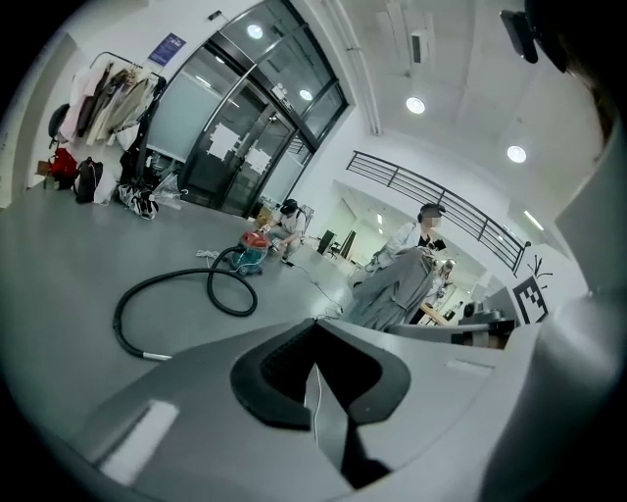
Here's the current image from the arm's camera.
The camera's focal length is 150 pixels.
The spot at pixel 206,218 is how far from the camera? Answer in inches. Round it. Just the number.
83
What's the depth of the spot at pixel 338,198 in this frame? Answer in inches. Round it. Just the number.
223
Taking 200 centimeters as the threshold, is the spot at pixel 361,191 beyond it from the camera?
yes
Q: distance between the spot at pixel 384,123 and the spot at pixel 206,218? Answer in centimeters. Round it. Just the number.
591
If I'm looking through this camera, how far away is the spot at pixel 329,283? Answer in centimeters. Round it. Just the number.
274
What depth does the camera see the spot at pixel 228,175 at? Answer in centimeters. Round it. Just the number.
253
